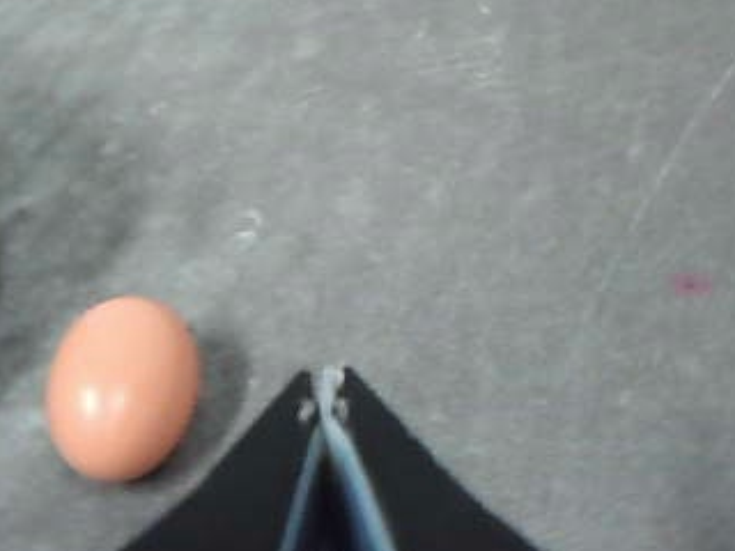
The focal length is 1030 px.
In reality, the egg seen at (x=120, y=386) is 4 cm wide.
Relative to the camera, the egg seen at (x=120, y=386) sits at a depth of 28 cm.
